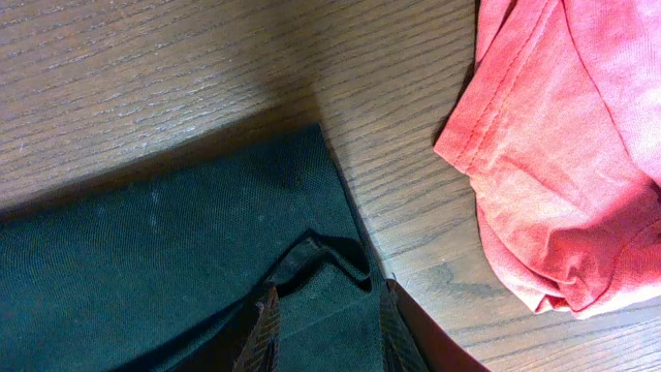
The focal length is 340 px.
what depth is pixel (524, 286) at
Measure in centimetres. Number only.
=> 18.5
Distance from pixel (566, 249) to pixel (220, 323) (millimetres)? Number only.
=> 187
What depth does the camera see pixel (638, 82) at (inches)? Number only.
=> 5.8
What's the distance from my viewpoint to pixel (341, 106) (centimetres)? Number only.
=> 15.0
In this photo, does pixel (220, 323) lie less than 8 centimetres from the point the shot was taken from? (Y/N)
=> N.
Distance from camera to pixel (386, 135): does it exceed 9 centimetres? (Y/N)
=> Y.
